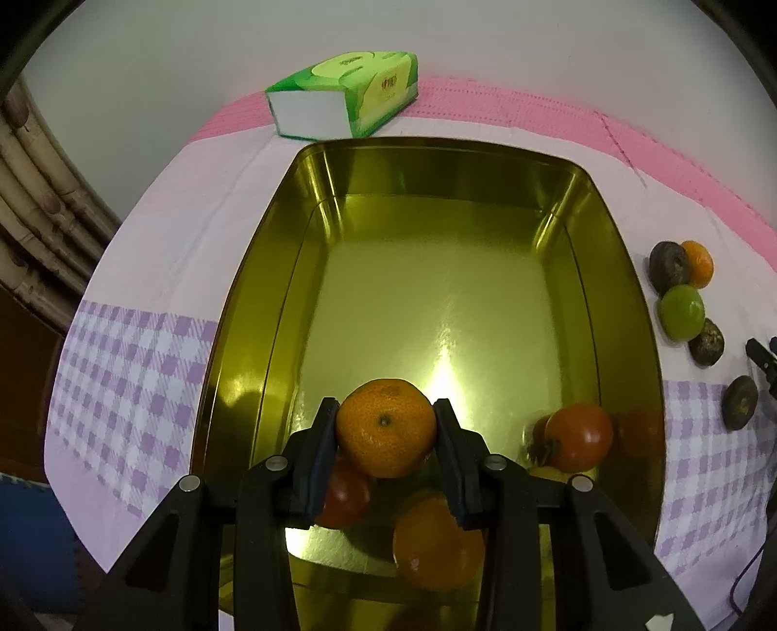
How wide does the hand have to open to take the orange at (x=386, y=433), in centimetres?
About 3.5 cm.

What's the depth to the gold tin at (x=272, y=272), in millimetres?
It's roughly 140 mm from the lens.

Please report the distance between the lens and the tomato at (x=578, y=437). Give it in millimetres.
Roughly 97 mm from the viewpoint.

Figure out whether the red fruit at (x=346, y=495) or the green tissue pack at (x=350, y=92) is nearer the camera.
The red fruit is in front.

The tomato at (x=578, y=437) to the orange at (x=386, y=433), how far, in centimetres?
Estimated: 7.8 cm.

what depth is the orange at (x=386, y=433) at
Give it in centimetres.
The camera is 9.6 cm from the orange at (x=386, y=433).

